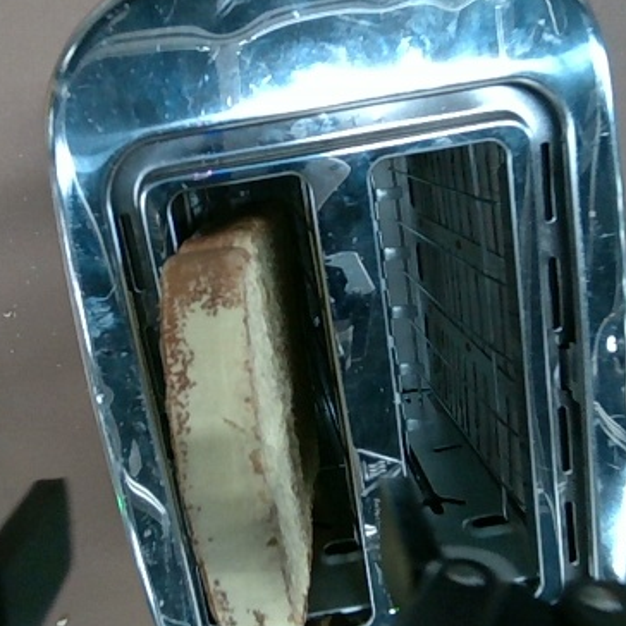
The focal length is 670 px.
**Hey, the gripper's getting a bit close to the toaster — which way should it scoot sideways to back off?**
left

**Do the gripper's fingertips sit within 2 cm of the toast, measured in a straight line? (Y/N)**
N

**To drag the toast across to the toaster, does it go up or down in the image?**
up

